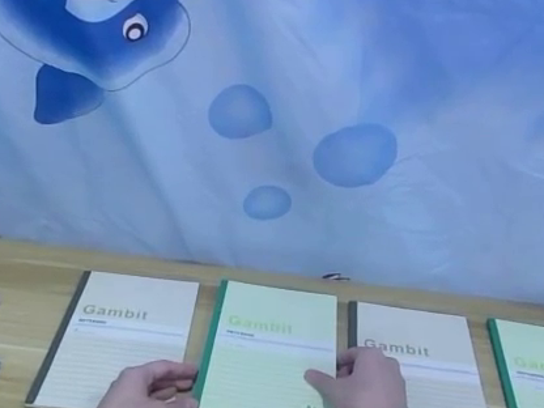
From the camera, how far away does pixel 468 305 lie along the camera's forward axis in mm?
781

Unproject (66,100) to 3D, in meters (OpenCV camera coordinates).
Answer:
(-0.223, -0.124, 0.650)

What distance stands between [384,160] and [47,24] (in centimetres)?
37.7

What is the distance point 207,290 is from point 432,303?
0.939 ft

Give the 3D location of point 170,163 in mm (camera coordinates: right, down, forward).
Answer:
(-119, -52, 703)

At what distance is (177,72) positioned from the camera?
2.009ft

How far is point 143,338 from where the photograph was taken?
689 millimetres

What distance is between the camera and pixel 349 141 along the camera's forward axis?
0.645 m

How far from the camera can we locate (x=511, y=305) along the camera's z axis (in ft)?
2.591

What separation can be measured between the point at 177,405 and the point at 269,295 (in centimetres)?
20.9

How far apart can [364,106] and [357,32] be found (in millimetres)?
87

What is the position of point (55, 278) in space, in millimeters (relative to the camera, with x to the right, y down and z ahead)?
(-272, 105, 754)

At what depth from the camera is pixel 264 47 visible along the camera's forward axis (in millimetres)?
583

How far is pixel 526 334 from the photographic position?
74.8cm

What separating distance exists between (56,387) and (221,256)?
10.99 inches

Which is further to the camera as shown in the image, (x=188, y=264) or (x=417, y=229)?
(x=188, y=264)

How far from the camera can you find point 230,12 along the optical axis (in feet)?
1.846

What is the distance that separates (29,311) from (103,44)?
348 mm

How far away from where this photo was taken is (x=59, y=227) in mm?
792
